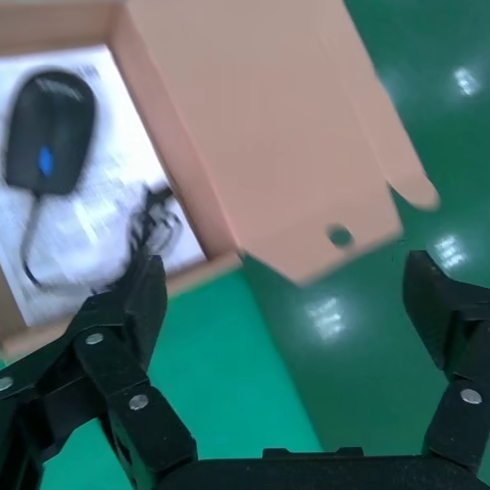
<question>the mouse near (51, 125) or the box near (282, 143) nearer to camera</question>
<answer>mouse</answer>
